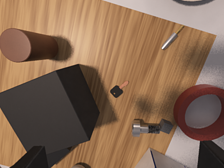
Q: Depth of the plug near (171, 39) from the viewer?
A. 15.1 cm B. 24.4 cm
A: B
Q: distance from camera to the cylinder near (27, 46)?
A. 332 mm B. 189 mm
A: B
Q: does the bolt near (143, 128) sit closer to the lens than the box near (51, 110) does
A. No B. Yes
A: A
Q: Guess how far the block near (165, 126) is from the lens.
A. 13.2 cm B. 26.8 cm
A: B
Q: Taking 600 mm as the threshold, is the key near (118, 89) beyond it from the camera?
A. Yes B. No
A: B
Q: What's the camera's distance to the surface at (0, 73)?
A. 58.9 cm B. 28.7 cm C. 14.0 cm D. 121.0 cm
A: B
